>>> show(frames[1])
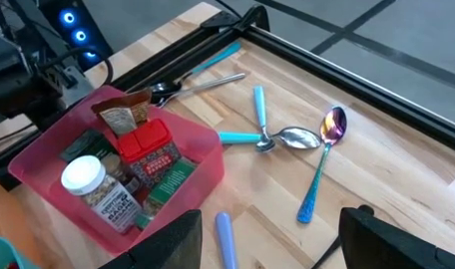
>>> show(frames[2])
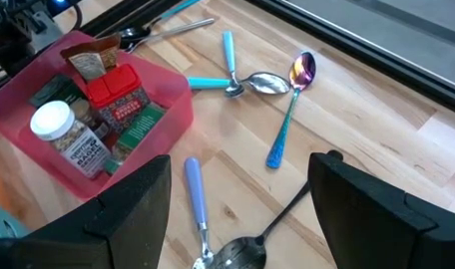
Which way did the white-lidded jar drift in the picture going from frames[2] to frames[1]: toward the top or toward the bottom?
toward the bottom
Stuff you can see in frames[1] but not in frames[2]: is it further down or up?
up
